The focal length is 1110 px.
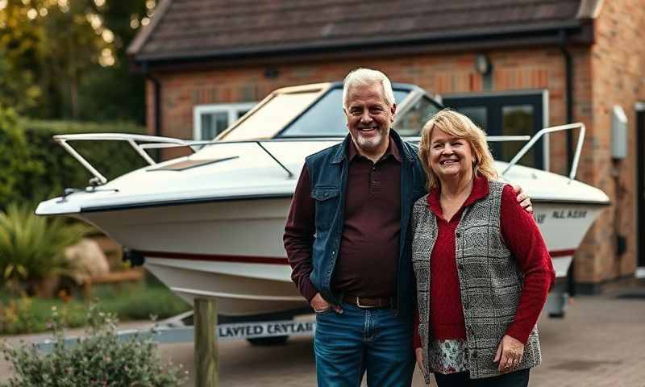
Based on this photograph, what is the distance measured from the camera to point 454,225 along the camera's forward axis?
4098 millimetres

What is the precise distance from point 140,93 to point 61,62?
15.2 ft

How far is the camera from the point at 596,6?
12820mm

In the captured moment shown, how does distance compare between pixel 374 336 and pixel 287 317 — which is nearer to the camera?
pixel 374 336

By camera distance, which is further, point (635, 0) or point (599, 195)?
point (635, 0)

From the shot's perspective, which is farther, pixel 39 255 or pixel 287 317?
pixel 39 255

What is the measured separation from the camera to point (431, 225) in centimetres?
416

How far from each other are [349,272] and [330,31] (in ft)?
35.3

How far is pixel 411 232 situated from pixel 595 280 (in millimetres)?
9397

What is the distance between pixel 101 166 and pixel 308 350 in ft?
22.2

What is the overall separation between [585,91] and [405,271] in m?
9.39

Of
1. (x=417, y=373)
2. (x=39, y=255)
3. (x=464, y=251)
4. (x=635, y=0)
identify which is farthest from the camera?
(x=635, y=0)

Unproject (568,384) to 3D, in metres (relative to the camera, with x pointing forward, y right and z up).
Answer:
(7.51, 1.67, -1.30)

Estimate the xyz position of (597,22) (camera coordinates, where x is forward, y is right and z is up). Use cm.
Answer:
(1311, 326, 202)

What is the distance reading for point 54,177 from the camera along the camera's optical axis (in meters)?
14.6

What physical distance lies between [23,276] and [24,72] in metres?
19.8

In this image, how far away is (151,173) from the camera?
7.93 metres

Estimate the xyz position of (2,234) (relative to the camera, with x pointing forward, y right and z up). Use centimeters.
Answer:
(1265, -367, -47)

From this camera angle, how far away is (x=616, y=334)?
10031 mm

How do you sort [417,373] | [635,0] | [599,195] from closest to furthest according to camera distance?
1. [417,373]
2. [599,195]
3. [635,0]

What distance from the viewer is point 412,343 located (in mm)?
4305

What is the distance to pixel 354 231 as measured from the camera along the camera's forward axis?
4293 mm

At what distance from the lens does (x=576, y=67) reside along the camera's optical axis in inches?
517
